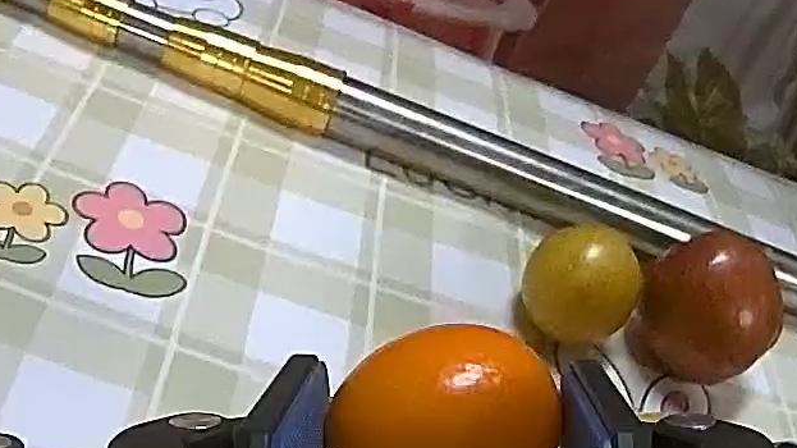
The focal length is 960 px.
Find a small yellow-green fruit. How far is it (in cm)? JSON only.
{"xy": [581, 284], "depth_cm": 33.9}
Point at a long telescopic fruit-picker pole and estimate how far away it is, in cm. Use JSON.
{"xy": [329, 99], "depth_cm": 39.1}
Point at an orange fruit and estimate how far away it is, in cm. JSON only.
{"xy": [444, 416], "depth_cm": 12.8}
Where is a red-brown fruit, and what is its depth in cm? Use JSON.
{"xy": [713, 307], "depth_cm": 34.3}
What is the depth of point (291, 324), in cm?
30.8
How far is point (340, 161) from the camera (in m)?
0.394
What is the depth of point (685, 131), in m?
0.780
